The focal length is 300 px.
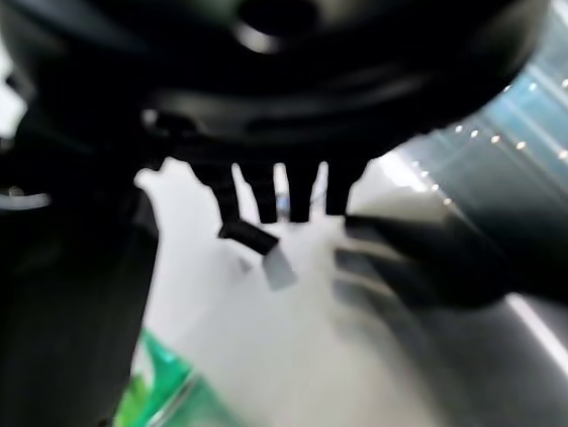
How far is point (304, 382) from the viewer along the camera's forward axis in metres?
0.13

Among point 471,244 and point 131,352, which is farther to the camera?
point 471,244

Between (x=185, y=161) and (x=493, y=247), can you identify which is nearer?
(x=185, y=161)

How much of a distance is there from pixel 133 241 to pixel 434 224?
14.8 centimetres

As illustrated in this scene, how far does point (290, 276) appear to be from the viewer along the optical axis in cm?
17.4

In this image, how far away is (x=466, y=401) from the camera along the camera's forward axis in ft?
0.46

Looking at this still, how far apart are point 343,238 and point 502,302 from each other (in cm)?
7.8

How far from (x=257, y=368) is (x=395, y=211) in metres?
0.11

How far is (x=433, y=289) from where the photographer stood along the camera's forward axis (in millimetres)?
139

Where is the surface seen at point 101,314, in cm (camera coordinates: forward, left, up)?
(6.8, 4.1, -2.3)

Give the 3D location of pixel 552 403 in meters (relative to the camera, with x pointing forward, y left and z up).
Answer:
(0.098, -0.092, -0.065)

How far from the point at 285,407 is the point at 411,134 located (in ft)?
0.38

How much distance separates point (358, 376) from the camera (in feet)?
0.39

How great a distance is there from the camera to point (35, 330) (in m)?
0.06

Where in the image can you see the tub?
[176,418]

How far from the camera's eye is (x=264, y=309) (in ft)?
0.55

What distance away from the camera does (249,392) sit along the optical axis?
135 mm

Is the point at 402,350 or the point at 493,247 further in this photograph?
the point at 493,247
